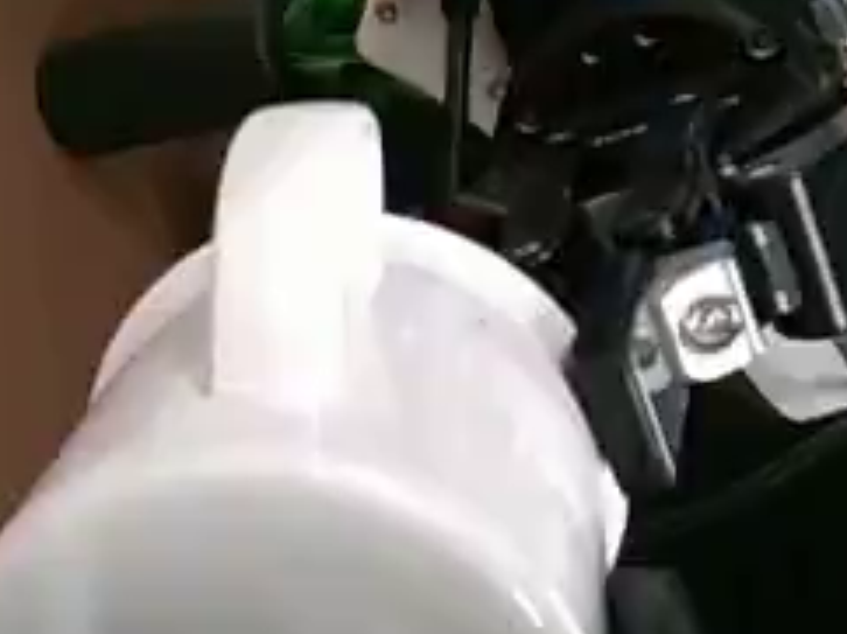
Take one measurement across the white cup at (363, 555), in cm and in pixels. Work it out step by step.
Physical span ≈ 5.8 cm
Edge pixels: (0, 535), (608, 569)
Apparent span = sqrt((608 - 0)^2 + (569 - 535)^2) = 609 px
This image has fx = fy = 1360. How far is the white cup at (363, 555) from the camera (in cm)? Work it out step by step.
Depth = focal length * physical span / apparent span = 1360 * 5.8 / 609 = 13.0 cm
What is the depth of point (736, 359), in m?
0.26
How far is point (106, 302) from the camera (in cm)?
104.9
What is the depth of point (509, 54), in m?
0.32
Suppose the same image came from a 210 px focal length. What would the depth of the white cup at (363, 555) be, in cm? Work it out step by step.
Depth = focal length * physical span / apparent span = 210 * 5.8 / 609 = 2.0 cm
